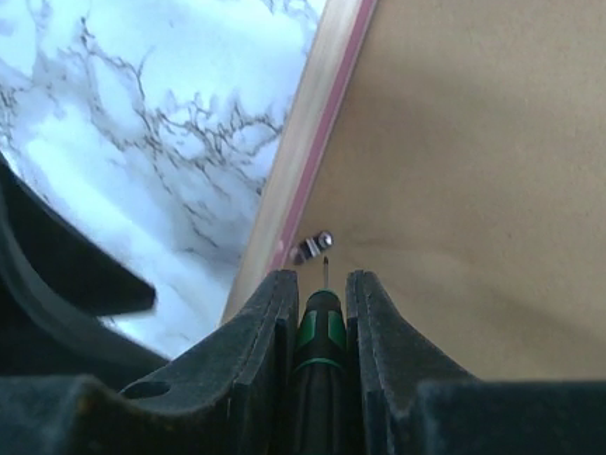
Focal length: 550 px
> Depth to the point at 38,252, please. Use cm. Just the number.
21.2
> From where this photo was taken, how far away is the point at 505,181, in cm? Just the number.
18.7
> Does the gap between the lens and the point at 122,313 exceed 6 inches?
yes
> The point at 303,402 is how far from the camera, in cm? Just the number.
9.7
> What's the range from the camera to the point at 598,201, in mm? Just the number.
172
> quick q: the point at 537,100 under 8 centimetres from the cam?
no
